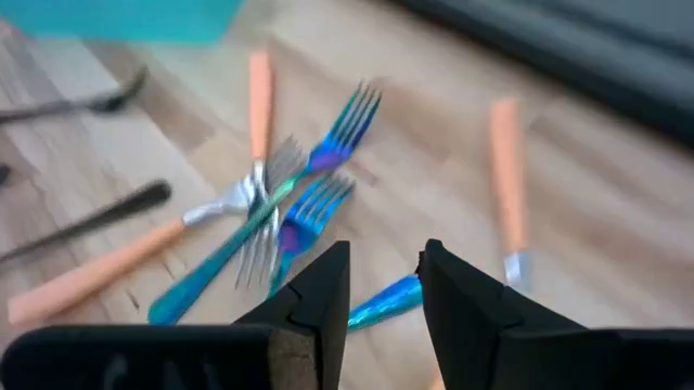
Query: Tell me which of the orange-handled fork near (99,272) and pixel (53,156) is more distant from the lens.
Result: Pixel (53,156).
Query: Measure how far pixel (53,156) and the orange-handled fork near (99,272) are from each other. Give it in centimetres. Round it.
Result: 14cm
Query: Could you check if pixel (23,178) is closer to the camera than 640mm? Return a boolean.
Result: True
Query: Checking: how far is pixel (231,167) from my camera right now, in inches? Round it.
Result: Its depth is about 11in.
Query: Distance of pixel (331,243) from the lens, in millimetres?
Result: Close to 226mm.
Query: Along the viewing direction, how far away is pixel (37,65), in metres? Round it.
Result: About 0.37m from the camera.
